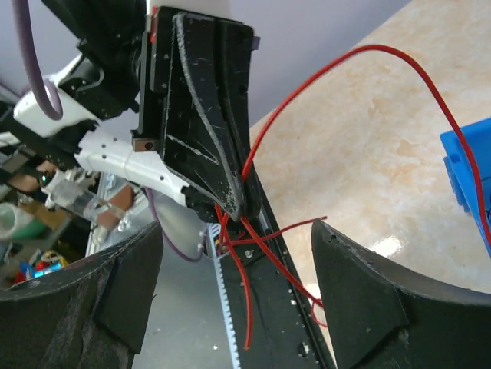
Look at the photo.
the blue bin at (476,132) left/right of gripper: right
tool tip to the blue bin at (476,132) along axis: 158 millimetres
